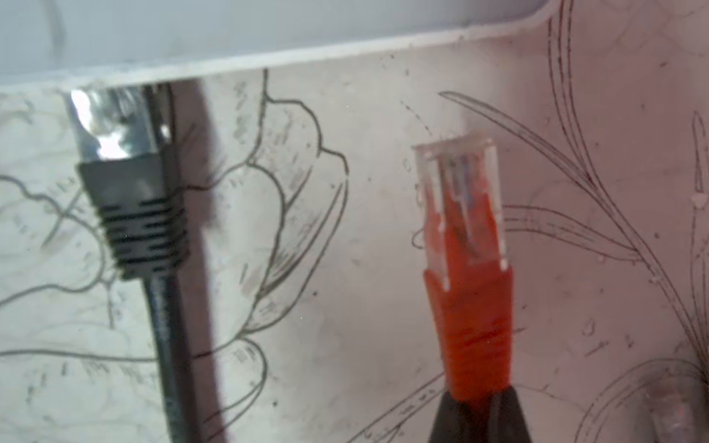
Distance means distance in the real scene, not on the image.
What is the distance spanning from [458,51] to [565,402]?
0.098 metres

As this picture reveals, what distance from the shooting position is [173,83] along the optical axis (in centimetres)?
10.5

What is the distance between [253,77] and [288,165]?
0.018 meters

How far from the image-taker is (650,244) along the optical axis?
12.6 centimetres

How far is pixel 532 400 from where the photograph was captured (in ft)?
0.454

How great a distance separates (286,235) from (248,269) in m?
0.010

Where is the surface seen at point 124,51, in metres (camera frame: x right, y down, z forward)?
(-0.036, -0.026, 0.088)

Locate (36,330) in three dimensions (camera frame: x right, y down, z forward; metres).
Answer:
(-0.059, 0.018, 0.119)

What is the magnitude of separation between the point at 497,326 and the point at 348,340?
0.050 meters

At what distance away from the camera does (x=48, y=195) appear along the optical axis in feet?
0.363

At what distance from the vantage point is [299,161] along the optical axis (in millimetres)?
112

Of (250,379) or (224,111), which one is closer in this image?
(224,111)

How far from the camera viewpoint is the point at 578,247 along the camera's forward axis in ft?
0.409

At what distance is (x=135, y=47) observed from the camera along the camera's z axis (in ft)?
0.288

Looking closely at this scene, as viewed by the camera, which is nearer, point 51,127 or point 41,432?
point 51,127

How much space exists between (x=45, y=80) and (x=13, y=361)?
0.058 meters

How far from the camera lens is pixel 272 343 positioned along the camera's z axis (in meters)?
0.125

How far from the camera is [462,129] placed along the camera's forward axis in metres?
0.112

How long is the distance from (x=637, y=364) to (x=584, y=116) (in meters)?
0.074

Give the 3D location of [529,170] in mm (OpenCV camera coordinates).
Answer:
(43, -11, 116)
